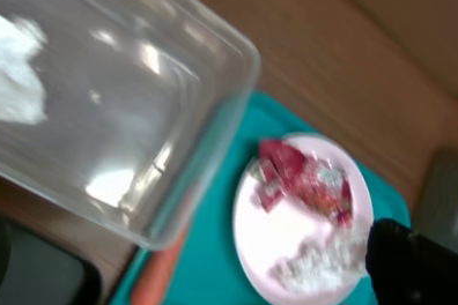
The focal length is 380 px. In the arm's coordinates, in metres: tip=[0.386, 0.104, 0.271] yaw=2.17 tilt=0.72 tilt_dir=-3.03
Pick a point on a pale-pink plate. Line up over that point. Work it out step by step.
Pale-pink plate: at (272, 232)
Spot straight below the gripper: (72, 180)
Offset right in the image ≈ 0.211 m
Offset up in the image ≈ -0.057 m
Image right, in the arm's axes = (cos(yaw), sin(yaw)) = (cos(2.17), sin(2.17)) = (-0.564, 0.826)
Image up, in the arm's axes = (-sin(yaw), cos(yaw)) = (-0.826, -0.564)
Move = offset right × image right + offset up × image up = 0.211 × (-0.564, 0.826) + (-0.057) × (-0.826, -0.564) = (-0.072, 0.206) m
Goal = tip + move = (0.386, 0.104) + (-0.072, 0.206) = (0.314, 0.310) m
Distance to move = √((-0.072)² + 0.206²) = 0.218 m
Lined up already (within 0.02 m)? 0.218 ≥ 0.02, so no
